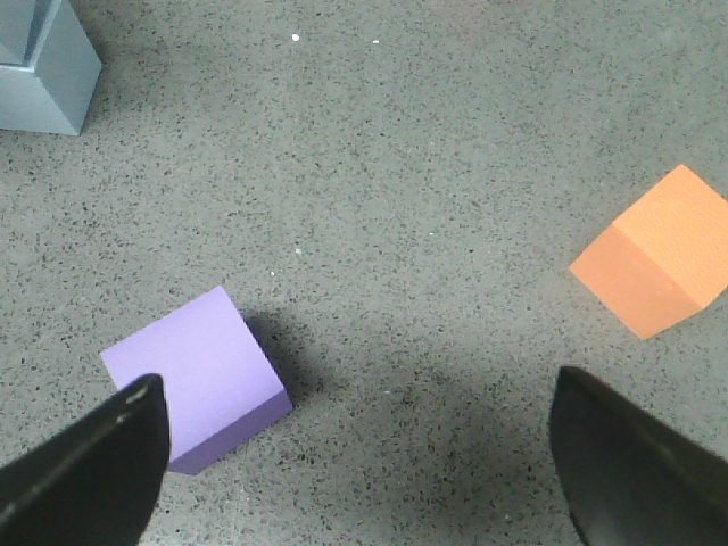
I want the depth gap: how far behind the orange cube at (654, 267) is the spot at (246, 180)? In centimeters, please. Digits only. 7.2
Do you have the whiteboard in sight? Nope.
